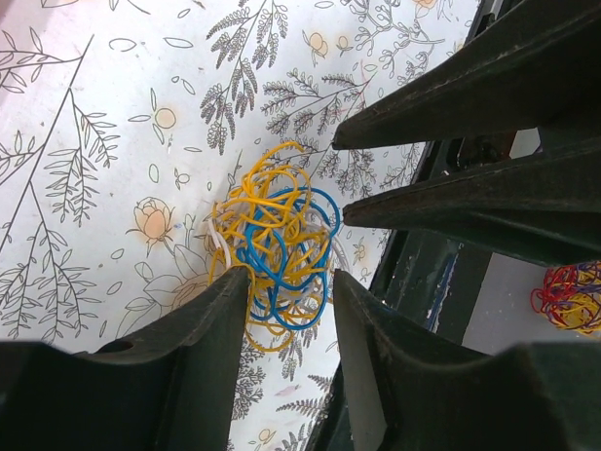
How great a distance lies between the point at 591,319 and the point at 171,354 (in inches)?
18.75

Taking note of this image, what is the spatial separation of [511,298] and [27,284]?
16.20 inches

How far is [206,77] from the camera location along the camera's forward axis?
0.182m

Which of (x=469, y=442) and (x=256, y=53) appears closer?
(x=469, y=442)

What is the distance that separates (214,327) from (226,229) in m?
0.096

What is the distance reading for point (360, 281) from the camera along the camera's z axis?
0.852 feet

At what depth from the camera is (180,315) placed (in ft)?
0.308

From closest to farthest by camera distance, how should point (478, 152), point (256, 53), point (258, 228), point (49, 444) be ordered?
1. point (49, 444)
2. point (258, 228)
3. point (256, 53)
4. point (478, 152)

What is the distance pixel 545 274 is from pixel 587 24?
410 mm

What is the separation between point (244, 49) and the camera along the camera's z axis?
0.192 meters

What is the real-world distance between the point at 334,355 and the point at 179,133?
16.9 centimetres

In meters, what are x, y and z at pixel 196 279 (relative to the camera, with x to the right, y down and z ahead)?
(-0.052, 0.027, 0.191)

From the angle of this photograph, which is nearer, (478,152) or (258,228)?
(258,228)

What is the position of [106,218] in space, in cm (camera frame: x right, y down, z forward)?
(-8.4, -0.3, 16.4)

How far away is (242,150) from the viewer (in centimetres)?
19.8

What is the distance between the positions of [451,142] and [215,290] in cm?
25.1

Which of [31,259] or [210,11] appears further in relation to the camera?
[210,11]

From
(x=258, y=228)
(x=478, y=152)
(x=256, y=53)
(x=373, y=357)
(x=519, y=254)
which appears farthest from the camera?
(x=478, y=152)

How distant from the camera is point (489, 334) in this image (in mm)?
375

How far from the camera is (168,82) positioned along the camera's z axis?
0.172 metres

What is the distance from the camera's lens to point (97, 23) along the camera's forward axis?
15.4cm

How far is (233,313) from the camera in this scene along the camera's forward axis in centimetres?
11.0

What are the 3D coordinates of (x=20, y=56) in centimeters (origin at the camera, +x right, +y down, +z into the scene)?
(-10.5, -6.3, 14.0)
